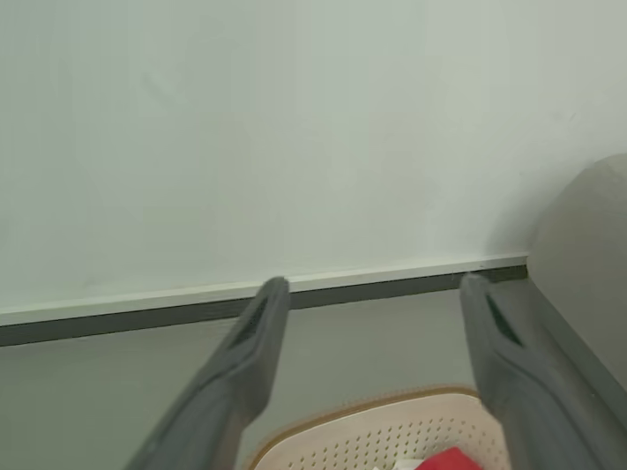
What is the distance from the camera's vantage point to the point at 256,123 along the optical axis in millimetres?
553

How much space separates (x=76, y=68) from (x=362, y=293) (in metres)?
0.49

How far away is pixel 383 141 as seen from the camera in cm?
60.2

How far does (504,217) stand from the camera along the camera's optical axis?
2.391ft

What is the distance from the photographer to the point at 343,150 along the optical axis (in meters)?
0.60

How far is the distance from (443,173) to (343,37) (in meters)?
0.25

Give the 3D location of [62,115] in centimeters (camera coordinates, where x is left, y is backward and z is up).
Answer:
(26.6, -50.1, 12.6)

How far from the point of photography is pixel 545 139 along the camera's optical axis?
661 mm

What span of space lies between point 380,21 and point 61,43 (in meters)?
0.34

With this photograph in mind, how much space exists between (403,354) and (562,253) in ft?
0.93

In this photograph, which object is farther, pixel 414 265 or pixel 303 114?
pixel 414 265

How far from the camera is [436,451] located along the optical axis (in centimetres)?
47.2

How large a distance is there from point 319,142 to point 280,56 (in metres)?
0.11

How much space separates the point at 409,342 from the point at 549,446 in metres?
0.62

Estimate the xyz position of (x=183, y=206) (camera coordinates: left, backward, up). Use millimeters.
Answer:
(165, -585, 35)

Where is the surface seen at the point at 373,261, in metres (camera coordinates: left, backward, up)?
(-0.101, -0.708, -0.044)

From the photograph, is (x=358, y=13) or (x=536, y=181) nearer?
(x=358, y=13)

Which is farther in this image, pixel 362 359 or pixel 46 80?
pixel 362 359

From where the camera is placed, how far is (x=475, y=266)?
2.465 ft

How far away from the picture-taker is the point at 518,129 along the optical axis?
25.23 inches

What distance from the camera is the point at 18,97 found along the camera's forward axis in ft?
1.59
